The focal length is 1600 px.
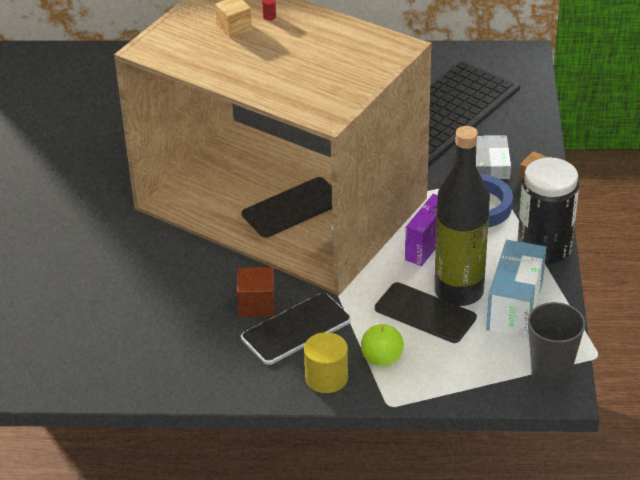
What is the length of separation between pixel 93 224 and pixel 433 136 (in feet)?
1.93

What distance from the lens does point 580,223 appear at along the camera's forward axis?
12.947 feet

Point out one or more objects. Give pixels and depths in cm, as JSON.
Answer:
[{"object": "box", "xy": [422, 233], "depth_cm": 242.6}, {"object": "cap", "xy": [269, 9], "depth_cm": 243.3}]

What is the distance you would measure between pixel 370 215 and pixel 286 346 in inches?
9.67

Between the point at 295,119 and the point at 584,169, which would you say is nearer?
the point at 295,119

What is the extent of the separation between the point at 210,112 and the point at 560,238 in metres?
0.64

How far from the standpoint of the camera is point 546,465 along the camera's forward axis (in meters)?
3.37

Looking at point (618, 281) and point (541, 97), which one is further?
point (618, 281)

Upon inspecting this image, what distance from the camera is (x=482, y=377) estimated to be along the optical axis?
229.4cm

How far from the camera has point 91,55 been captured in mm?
2918

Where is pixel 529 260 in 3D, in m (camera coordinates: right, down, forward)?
(0.311, 0.030, 2.366)

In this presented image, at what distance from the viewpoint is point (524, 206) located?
241.8 centimetres

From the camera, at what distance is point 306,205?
2562 millimetres

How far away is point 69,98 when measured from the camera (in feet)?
9.26

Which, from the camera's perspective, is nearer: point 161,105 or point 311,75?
point 311,75

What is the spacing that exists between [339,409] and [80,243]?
0.55 m

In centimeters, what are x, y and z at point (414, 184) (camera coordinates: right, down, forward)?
(15.0, -8.8, 252.9)

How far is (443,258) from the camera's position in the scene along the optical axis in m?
2.36
